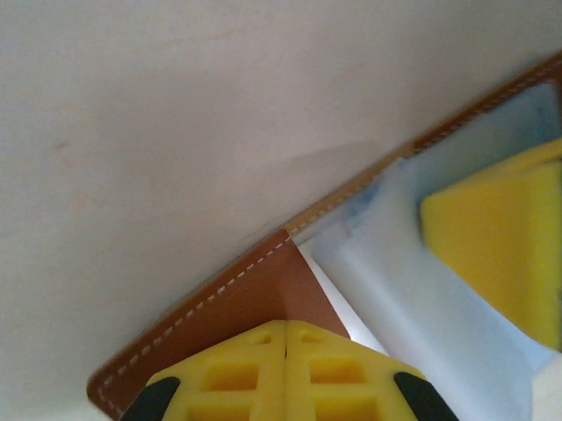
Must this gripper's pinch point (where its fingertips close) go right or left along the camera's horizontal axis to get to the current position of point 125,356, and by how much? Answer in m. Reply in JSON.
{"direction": "left", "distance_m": 0.041}

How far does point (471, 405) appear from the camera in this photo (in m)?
0.122

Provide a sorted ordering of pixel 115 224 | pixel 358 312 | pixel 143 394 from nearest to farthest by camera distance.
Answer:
pixel 143 394 < pixel 115 224 < pixel 358 312

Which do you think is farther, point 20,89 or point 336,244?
point 336,244

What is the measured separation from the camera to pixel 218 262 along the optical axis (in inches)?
3.48

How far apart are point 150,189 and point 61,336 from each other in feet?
0.136

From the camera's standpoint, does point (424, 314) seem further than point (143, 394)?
Yes

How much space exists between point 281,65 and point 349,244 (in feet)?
0.164

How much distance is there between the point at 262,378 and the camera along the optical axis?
0.062 m

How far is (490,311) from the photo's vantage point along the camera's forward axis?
0.118 m

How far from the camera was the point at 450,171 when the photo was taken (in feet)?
0.334

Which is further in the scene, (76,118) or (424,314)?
(424,314)

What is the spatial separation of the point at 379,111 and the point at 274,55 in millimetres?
32

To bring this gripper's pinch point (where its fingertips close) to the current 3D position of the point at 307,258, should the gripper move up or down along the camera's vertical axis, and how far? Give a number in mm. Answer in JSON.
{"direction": "up", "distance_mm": 22}

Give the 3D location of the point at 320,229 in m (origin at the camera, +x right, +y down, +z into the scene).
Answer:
(0.011, 0.005, 0.095)

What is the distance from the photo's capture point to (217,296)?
0.088 m

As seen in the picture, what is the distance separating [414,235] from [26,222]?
98mm

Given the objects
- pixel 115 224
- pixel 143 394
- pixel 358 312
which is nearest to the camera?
pixel 143 394

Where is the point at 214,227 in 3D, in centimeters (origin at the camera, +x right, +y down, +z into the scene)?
(-1.7, 0.4, 8.6)

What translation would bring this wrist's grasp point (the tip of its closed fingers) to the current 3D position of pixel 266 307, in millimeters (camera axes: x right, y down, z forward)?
(-6, -9, -1)

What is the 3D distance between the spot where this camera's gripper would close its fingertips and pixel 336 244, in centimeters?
2.9

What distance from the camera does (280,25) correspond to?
7.9cm

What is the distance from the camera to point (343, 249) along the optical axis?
96mm

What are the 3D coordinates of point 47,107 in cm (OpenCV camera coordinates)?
(-4.7, -2.1, 6.9)

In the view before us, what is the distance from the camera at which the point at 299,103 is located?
0.278ft

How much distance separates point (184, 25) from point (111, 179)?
0.121 ft

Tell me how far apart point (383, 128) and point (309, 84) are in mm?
24
